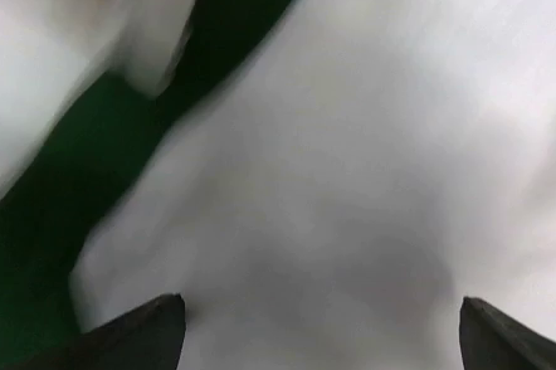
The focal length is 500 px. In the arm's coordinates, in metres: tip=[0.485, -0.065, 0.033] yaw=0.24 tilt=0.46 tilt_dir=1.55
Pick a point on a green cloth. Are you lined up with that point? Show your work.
Green cloth: at (9, 306)
Going straight down, the gripper lands at: (315, 290)
Error right in the picture ~ -0.094 m
Error up in the picture ~ -0.001 m
Picture right, in the arm's axes = (cos(yaw), sin(yaw)) = (cos(0.24), sin(0.24)) = (0.971, 0.238)
Picture up, in the arm's axes = (-sin(yaw), cos(yaw)) = (-0.238, 0.971)
Move = error right * picture right + error up * picture up = -0.094 * (0.971, 0.238) + (-0.001) * (-0.238, 0.971) = (-0.091, -0.023) m
New position = tip + move = (0.485, -0.065) + (-0.091, -0.023) = (0.394, -0.088) m
Length of the move = sqrt((-0.091)**2 + (-0.023)**2) = 0.094 m
Lined up (within 0.02 m)? 0.094 >= 0.02, so no
